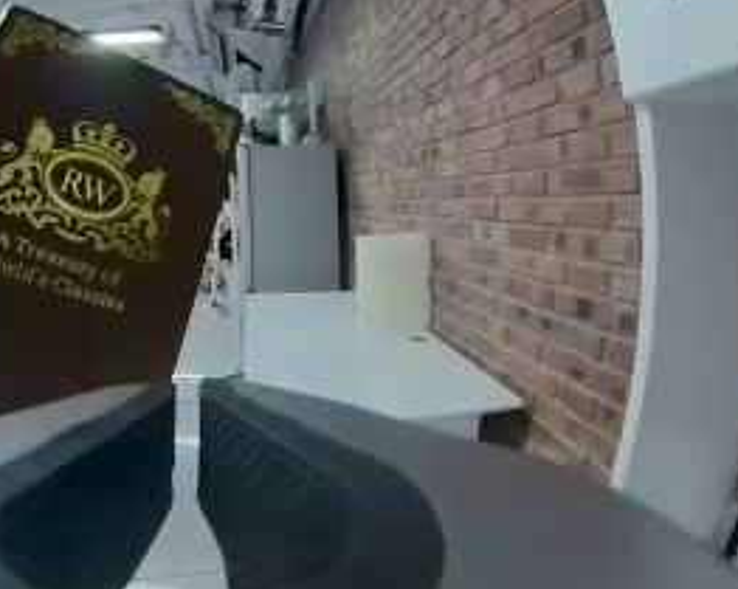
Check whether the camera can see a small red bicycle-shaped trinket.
No.
